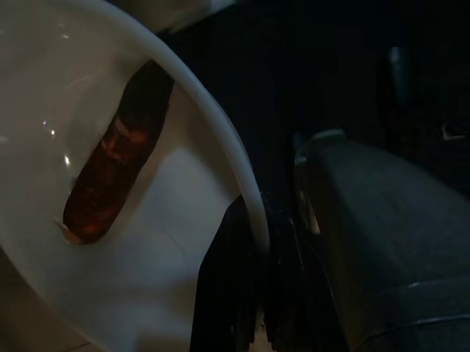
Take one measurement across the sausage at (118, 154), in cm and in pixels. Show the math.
Physical span ≈ 2.1 cm
Endpoints: (97, 144), (141, 166)
Apparent span = √((141 − 97)² + (166 − 144)²) = 49 px
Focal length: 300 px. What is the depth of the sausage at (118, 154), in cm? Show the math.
Distance = focal length × physical span ÷ apparent span = 300 × 2.1 ÷ 49 = 12.9 cm
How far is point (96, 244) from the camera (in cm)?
15.3
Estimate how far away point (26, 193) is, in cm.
14.9
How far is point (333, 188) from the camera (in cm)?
16.8
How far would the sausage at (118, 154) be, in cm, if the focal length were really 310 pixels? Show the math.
Distance = focal length × physical span ÷ apparent span = 310 × 2.1 ÷ 49 = 13.3 cm
